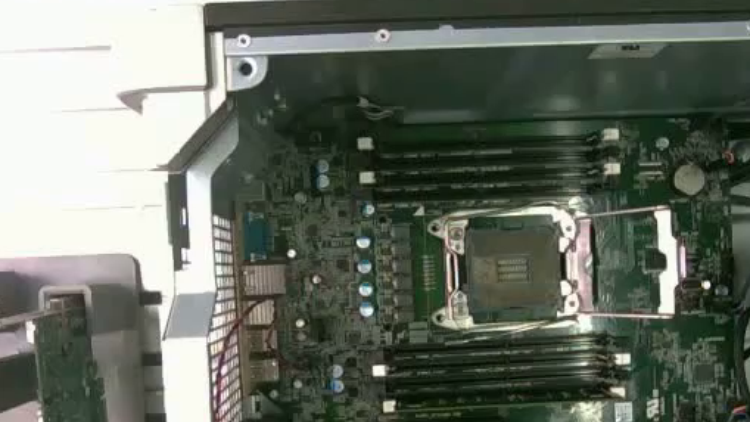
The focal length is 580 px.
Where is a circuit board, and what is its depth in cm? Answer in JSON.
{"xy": [590, 409], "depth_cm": 36.6}
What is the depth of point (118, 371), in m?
0.371
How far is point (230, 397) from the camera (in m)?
0.299
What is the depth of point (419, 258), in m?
0.359
